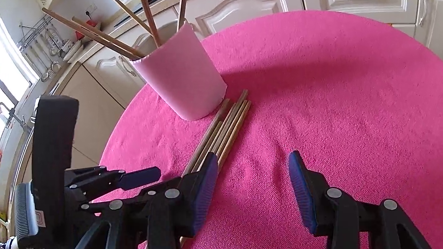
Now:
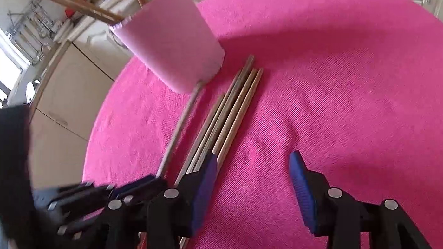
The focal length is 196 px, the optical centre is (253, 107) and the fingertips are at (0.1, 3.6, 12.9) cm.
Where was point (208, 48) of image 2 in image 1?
[212, 82]
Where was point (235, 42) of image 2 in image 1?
[236, 76]
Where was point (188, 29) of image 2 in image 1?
[196, 66]
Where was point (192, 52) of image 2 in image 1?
[198, 85]
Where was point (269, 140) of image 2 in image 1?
[261, 159]
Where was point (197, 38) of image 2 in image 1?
[203, 73]
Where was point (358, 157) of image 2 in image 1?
[338, 173]
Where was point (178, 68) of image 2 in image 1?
[186, 98]
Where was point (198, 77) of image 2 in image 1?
[204, 106]
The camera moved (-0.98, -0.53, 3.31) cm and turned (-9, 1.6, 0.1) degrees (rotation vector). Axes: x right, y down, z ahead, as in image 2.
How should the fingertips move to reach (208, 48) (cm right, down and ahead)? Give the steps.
In image 1: (212, 82)
Lens distortion: small
With the camera's turn undone = (212, 82) rotated by (9, -1.6, -0.1) degrees = (205, 50)
Shift in x = 205 - 208 = -3 px, too small to triangulate
Depth ≈ 18.5 cm
Right of the camera ≈ -4.5 cm
Down from the camera ≈ -5.8 cm
From the fingertips = (right, down, depth) - fingertips = (-4.5, -5.8, 18.5) - (0.1, 3.6, 12.9) = (-4.6, -9.4, 5.6) cm
Between the fingers? no
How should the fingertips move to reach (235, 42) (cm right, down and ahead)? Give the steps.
In image 1: (236, 76)
Lens distortion: small
With the camera's turn undone = (236, 76) rotated by (9, -1.6, -0.1) degrees = (230, 43)
Shift in x = 230 - 235 = -5 px, too small to triangulate
Depth ≈ 22.2 cm
Right of the camera ≈ -2.1 cm
Down from the camera ≈ -7.7 cm
From the fingertips = (right, down, depth) - fingertips = (-2.1, -7.7, 22.2) - (0.1, 3.6, 12.9) = (-2.2, -11.3, 9.3) cm
Between the fingers? no
